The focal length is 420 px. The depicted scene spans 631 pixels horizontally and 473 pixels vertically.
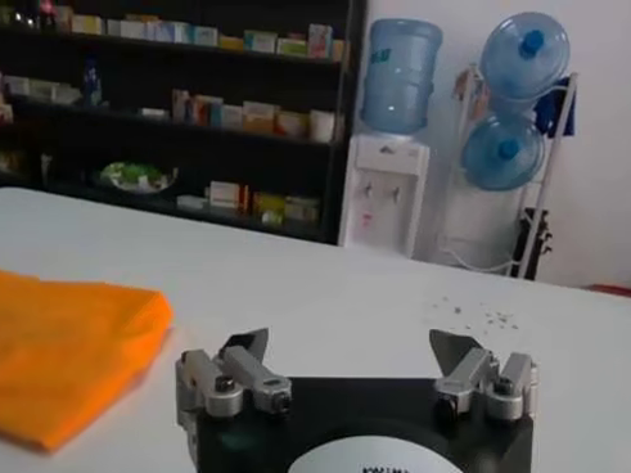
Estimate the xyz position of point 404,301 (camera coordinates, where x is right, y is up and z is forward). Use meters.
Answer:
(0.118, -0.086, 0.558)

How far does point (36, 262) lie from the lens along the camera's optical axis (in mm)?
567

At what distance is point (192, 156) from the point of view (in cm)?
211.7

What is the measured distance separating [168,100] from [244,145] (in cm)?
45.1

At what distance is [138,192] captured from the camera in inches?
78.65

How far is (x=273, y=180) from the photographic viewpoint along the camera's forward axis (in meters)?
2.053

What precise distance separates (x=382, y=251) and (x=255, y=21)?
3.782ft

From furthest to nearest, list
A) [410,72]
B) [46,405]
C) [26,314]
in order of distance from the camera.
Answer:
[410,72] → [26,314] → [46,405]

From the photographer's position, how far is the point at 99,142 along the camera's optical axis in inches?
87.27

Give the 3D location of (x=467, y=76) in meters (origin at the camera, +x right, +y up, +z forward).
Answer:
(0.537, 0.565, 1.479)

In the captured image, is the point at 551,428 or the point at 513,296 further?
the point at 513,296

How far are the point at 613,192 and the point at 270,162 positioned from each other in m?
1.517

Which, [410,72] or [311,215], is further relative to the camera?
[311,215]

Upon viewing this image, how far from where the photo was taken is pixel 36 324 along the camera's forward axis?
41.1 cm

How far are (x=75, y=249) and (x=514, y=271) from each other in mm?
1620

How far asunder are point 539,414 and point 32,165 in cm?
220.6

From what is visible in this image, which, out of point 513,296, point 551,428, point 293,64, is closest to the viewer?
point 551,428

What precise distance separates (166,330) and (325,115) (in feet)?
4.555

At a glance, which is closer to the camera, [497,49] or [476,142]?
[497,49]

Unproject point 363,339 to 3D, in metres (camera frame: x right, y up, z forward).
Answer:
(0.053, -0.115, 0.467)

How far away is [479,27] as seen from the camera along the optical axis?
1672 millimetres

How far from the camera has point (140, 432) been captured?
0.325 metres

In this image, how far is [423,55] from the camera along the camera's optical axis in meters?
1.496
